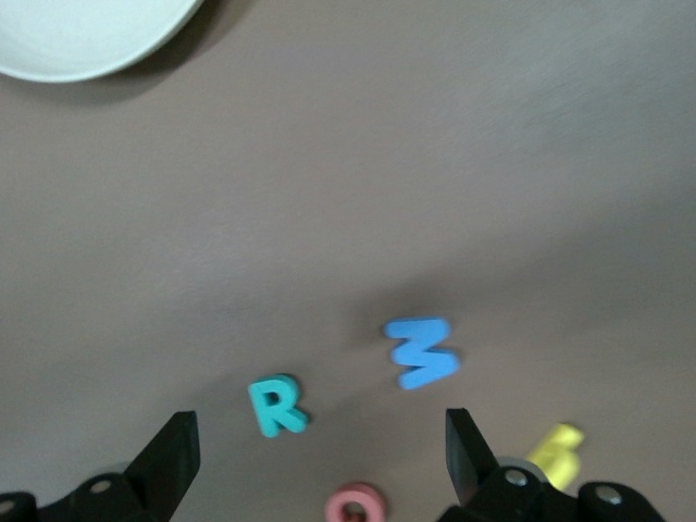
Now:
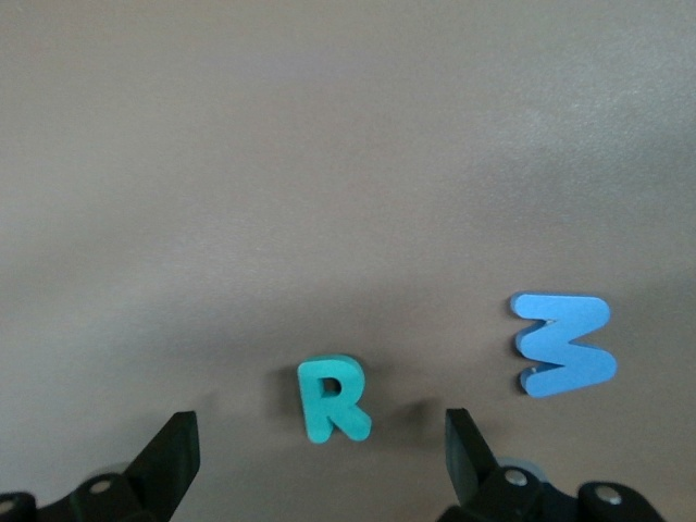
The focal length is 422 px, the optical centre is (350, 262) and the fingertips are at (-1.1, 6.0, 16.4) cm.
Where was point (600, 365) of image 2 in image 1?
[447, 364]
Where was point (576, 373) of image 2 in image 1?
[433, 370]
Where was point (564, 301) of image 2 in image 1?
[418, 324]
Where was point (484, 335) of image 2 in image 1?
[371, 351]
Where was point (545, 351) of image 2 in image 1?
[410, 359]
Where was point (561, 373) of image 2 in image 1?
[423, 372]
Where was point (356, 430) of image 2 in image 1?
[295, 425]
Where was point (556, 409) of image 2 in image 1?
[426, 395]
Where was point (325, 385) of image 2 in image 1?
[268, 397]
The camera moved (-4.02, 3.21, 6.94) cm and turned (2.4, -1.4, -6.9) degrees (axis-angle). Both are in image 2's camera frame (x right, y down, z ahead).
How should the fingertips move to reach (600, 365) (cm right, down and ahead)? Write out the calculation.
In image 1: (447, 364)
Lens distortion: small
Corrected for the turn = (447, 364) rotated by (-2.4, 1.4, 6.9) degrees = (445, 395)
Disparity in x = 445 - 600 = -155 px
Pixels from centre = 445 - 350 = 95 px
Depth = (focal length * move right - pixels from centre * move ahead) / disparity = (422 * (-4.02) - 95 * 6.94) / (-155) = (-1696.44 - 659.3) / (-155) = -2355.74 / (-155) = 15.2 cm
Right of the camera = (x - centre x) * depth / focal length = (600 - 350) * 15.2 / 422 = 9.0 cm
Down from the camera = (y - centre y) * depth / focal length = (365 - 262) * 15.2 / 422 = 3.7 cm
From the fingertips = (right, down, depth) - fingertips = (9.0, 3.7, 15.2) - (-1.1, 6.0, 16.4) = (10.1, -2.3, -1.2) cm
Would the fingertips close on that exact spot? no
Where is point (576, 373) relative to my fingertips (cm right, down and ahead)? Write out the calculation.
In image 1: (433, 370)
Lens distortion: small
Corrected for the turn = (433, 370) rotated by (-2.4, 1.4, 6.9) degrees = (430, 400)
Disparity in x = 430 - 576 = -146 px
Pixels from centre = 430 - 350 = 80 px
Depth = (focal length * move right - pixels from centre * move ahead) / disparity = (422 * (-4.02) - 80 * 6.94) / (-146) = (-1696.44 - 555.2) / (-146) = -2251.64 / (-146) = 15.4 cm
Right of the camera = (x - centre x) * depth / focal length = (576 - 350) * 15.4 / 422 = 8.2 cm
Down from the camera = (y - centre y) * depth / focal length = (373 - 262) * 15.4 / 422 = 4.1 cm
From the fingertips = (right, down, depth) - fingertips = (8.2, 4.1, 15.4) - (-1.1, 6.0, 16.4) = (9.3, -1.9, -1.0) cm
Would the fingertips close on that exact spot? no
